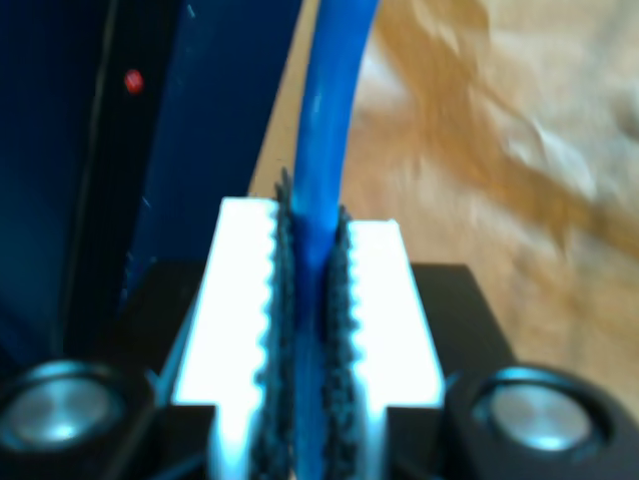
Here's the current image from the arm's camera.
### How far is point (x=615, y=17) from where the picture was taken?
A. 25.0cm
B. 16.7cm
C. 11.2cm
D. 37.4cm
B.

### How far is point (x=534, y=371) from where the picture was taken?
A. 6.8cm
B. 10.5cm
A.

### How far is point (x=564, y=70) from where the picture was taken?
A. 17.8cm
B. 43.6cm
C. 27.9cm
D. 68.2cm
A.

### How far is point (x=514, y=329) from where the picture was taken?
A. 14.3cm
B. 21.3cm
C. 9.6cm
B.

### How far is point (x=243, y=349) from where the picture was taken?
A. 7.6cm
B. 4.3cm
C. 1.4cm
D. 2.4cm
A.

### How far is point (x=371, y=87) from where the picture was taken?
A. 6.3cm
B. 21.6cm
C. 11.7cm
B.

